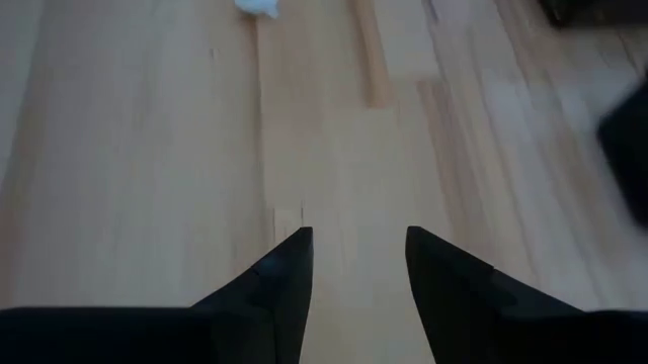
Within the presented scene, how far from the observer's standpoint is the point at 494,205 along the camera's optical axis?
0.712 feet

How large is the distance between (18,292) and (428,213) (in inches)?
8.72

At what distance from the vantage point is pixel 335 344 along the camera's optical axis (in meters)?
0.17

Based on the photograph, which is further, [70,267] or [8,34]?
[8,34]

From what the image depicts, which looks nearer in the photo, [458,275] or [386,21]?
[458,275]

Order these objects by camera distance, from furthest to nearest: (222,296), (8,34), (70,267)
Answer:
(8,34) → (70,267) → (222,296)

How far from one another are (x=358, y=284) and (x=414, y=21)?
21.0cm

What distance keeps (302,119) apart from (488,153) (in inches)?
5.19

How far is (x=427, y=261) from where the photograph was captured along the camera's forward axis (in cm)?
8.6

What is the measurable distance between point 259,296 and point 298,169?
146 millimetres

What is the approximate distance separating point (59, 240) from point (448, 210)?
0.22 metres

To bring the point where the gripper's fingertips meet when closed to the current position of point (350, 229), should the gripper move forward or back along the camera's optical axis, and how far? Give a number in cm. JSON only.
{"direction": "forward", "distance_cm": 8.7}

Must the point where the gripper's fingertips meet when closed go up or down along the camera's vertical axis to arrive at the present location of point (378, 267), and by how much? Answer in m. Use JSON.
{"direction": "down", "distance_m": 0.030}

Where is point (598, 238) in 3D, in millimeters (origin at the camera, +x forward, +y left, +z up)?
(221, -183, -37)

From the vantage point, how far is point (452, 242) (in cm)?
20.3

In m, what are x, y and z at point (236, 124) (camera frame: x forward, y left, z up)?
(0.208, 0.058, 0.037)

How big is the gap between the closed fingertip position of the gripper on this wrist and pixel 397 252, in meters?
0.09

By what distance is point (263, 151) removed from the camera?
8.06 inches

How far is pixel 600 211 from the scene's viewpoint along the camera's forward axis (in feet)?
0.75

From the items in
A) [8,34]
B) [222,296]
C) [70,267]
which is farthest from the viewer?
[8,34]

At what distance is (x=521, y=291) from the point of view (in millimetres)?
64

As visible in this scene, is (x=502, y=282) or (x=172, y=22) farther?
(x=172, y=22)

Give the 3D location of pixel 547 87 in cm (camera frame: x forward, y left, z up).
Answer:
(26.2, -17.6, 7.7)

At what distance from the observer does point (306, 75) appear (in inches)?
9.03

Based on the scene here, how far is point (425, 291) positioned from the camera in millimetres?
87

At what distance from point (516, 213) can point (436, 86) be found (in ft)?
0.35

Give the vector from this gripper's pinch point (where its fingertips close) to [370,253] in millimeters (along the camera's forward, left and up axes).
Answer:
(84, -14, -22)
